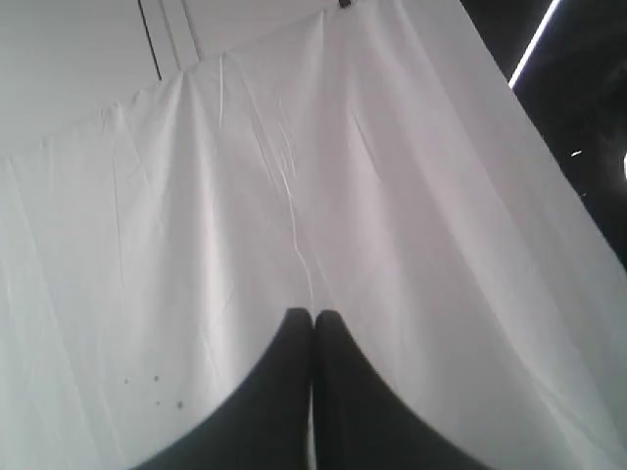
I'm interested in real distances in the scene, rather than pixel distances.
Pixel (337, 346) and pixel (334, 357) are 0.4cm apart.
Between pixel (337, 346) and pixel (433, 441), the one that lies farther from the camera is pixel (337, 346).
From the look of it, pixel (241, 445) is 6.1cm from the camera.
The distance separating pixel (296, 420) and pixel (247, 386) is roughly 1.2cm.
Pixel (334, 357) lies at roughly 8.4cm from the camera.
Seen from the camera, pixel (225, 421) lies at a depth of 6.6cm.
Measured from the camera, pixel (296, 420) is 6.6cm away.
